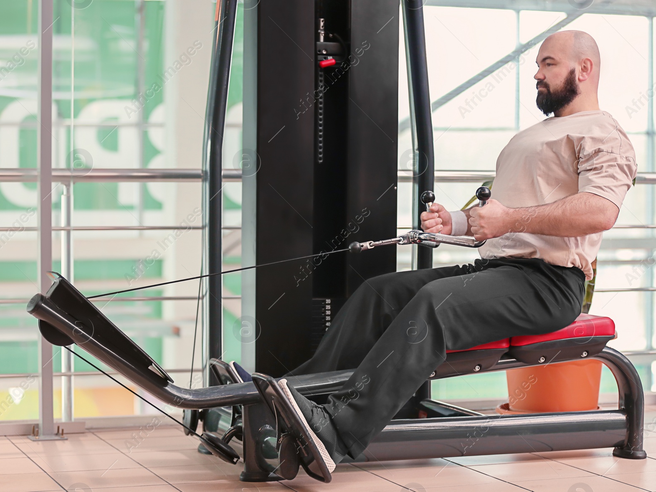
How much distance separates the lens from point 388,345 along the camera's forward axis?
3568 mm

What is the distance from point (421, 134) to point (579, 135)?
41.3 inches

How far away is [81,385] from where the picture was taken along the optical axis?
1846cm

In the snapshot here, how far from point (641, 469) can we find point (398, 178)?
56.7 inches

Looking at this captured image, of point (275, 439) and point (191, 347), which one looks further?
point (191, 347)

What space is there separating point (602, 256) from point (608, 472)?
578 inches

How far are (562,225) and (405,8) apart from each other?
127cm

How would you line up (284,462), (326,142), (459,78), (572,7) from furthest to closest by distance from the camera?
(459,78)
(572,7)
(326,142)
(284,462)

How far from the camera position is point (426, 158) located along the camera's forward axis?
16.0ft

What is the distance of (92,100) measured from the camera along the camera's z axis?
22.1 meters

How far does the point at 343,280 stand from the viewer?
4797mm

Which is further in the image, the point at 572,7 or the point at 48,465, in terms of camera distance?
the point at 572,7

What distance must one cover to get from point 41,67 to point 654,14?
1130 cm

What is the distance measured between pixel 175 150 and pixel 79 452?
638 inches

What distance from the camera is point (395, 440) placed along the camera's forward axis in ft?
12.5

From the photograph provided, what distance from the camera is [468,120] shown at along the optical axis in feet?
69.1

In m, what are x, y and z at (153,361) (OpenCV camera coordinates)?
(-0.39, 0.26, 3.41)

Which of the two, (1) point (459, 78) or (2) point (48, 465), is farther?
(1) point (459, 78)

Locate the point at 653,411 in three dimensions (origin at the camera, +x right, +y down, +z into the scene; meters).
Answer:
(1.18, 0.60, 5.58)

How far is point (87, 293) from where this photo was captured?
1575 cm

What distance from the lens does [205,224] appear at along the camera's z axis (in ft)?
15.4

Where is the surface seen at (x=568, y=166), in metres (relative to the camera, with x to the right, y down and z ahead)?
(0.62, -0.21, 3.98)

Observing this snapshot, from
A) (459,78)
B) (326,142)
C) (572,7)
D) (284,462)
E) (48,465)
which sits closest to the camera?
(284,462)
